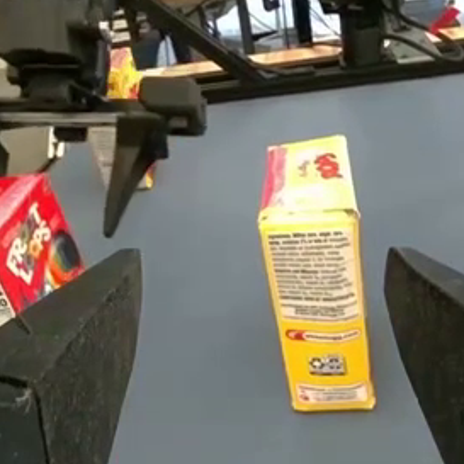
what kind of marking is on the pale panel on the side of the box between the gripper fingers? it's covered in lines of small dark printed text.
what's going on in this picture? a black robot gripper is positioned around an upright yellow box on a grey-blue surface, with a red froot loops box off to the left and some equipment in the background.
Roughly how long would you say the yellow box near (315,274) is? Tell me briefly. Approximately 14.0 cm.
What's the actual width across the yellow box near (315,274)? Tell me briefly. 4.1 cm or so.
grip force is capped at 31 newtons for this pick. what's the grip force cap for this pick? 31 newtons
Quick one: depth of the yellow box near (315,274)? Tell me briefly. Depth: 24.0 cm.
